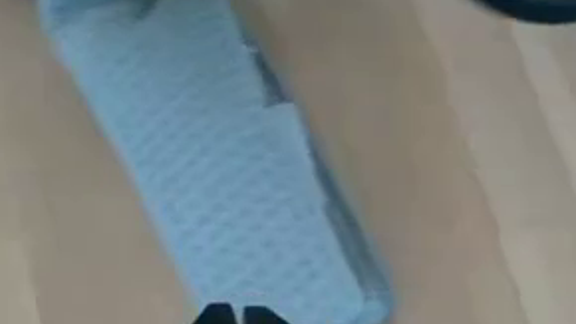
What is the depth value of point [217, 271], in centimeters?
26.7 cm.
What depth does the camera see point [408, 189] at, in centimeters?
29.0 cm.
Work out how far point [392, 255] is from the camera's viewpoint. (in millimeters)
279 mm.
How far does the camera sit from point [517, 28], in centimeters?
31.7 cm.
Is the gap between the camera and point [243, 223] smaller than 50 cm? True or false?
True.
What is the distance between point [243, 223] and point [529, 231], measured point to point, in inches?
4.6 in.
